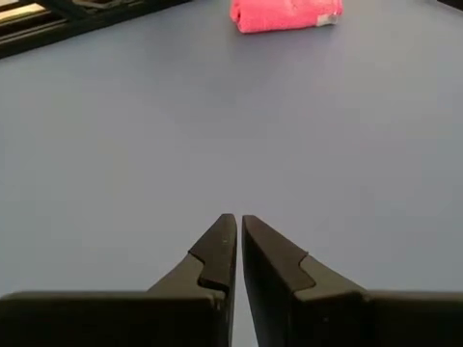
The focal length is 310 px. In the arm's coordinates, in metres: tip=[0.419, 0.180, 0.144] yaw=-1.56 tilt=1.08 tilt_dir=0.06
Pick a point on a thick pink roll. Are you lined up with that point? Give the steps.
Thick pink roll: pixel (294, 19)
Spot straight below the gripper: (244, 341)
Error right in the image ≈ 0.106 m
Error up in the image ≈ 0.415 m
Image right, in the arm's axes = (cos(yaw), sin(yaw)) = (cos(-1.56), sin(-1.56)) = (0.011, -1.000)
Image up, in the arm's axes = (-sin(yaw), cos(yaw)) = (1.000, 0.011)
Move = error right × image right + error up × image up = 0.106 × (0.011, -1.000) + 0.415 × (1.000, 0.011) = (0.416, -0.101) m
Target = tip + move = (0.419, 0.180) + (0.416, -0.101) = (0.835, 0.079) m
Length of the move = √(0.416² + (-0.101)²) = 0.428 m
Lined up (within 0.02 m)? 0.428 ≥ 0.02, so no
